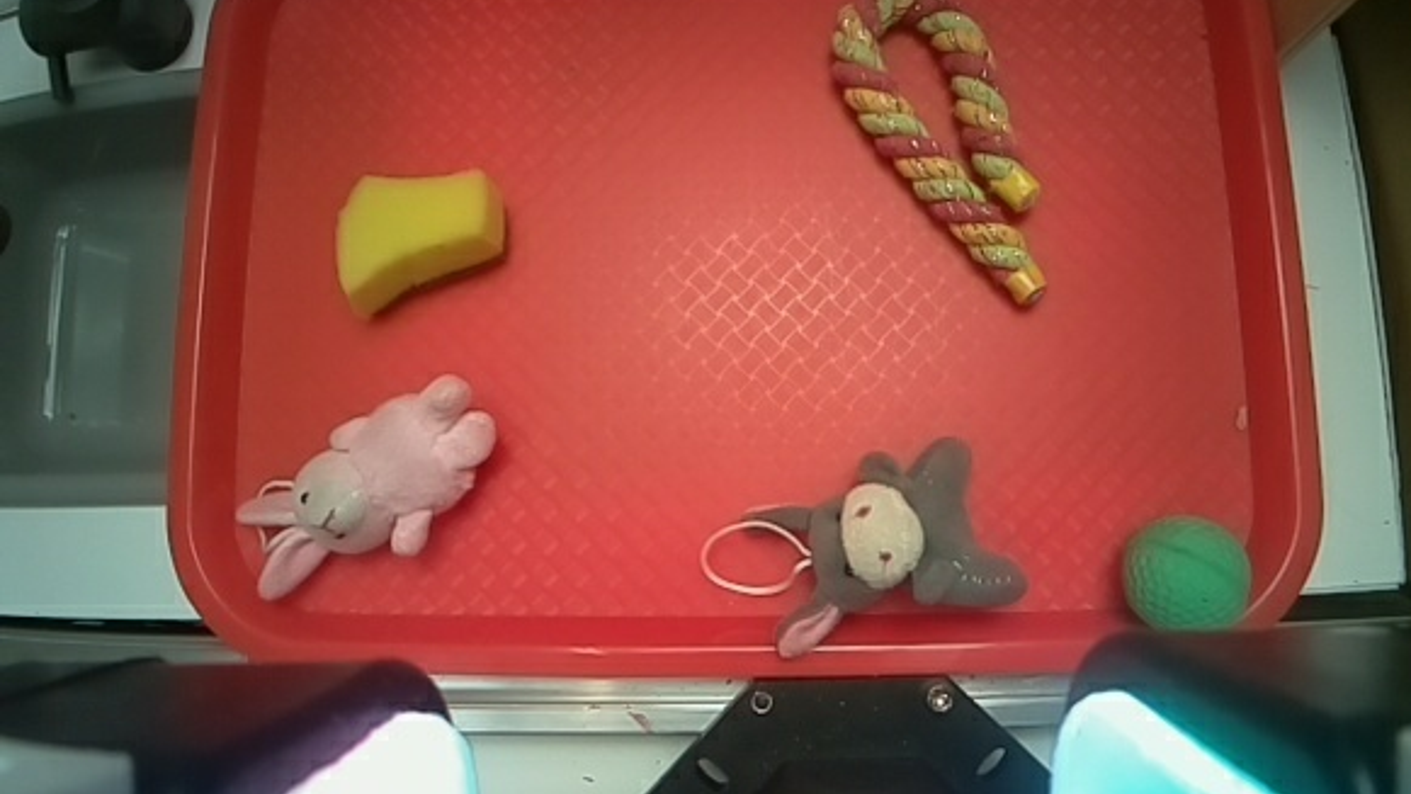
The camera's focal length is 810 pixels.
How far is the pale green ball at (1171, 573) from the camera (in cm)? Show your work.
True size ≈ 4.5 cm
Edge pixels: (1123, 573), (1251, 573)
Size in the image = 1251 − 1123 = 128 px
Distance = focal length × true size ÷ size in the image = 810 × 4.5 ÷ 128 = 28.5 cm
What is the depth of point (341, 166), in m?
0.33
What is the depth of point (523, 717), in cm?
30.6
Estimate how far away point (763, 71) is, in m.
0.33
